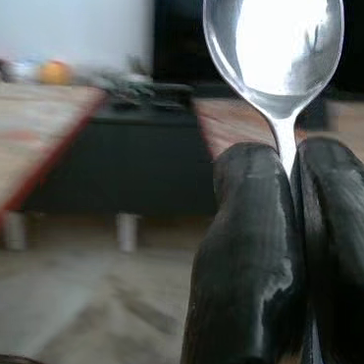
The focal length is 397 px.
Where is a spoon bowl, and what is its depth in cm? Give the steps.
Location: (275, 21)
Endpoints: (209, 50), (342, 50)
Size in pixels = 342 - 209 = 133 px
Real size: about 4.0 cm
Distance from the camera = focal length * real size / size in pixels = 397 * 4.0 / 133 = 11.9 cm
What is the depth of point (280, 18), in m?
0.114
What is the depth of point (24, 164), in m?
0.476
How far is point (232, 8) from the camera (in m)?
0.115
